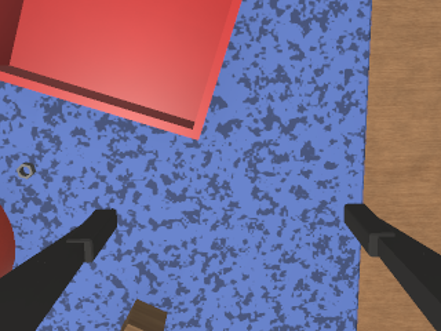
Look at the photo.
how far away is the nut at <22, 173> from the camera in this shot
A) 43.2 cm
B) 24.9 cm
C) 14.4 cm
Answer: B)
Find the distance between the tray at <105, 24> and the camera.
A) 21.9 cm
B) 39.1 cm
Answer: A)
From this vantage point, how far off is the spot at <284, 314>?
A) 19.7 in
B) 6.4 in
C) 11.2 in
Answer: C)
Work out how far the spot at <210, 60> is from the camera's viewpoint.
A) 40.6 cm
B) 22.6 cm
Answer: B)
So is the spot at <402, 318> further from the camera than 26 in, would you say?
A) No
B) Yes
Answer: B)
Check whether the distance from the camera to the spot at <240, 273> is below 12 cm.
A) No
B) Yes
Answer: A)
